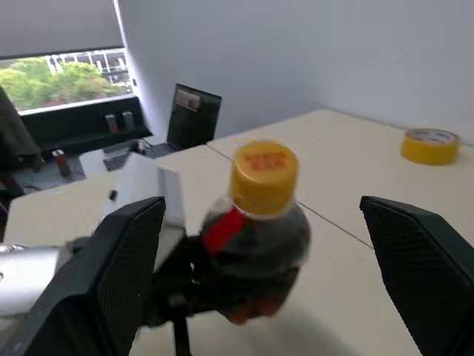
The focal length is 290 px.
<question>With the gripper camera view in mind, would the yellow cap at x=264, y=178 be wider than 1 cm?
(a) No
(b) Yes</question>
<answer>b</answer>
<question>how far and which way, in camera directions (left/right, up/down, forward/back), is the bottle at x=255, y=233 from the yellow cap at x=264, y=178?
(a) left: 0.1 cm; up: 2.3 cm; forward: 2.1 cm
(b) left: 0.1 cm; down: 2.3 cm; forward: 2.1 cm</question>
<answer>b</answer>
